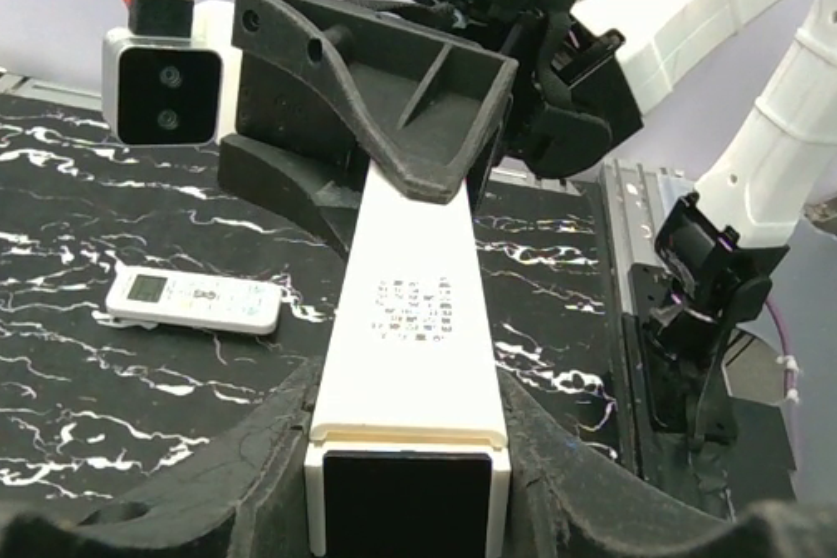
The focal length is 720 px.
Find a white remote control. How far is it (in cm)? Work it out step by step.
Pixel: (156, 296)
Opposite edges: (108, 293), (278, 313)
Size in the image = sqrt((278 - 108)**2 + (313 - 293)**2) = 171 px
Real size ~ 13.3 cm
Distance from the camera = focal length * real size / size in the image = 720 * 13.3 / 171 = 56.0 cm
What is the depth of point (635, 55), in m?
0.35
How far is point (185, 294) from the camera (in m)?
0.57
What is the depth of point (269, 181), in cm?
26.5
